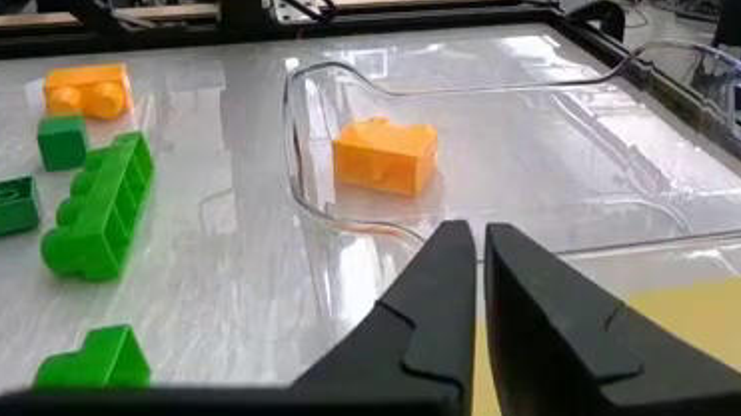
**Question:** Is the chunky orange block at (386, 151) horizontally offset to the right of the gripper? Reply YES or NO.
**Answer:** NO.

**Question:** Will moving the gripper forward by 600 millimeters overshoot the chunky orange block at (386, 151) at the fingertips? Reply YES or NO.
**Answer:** YES.

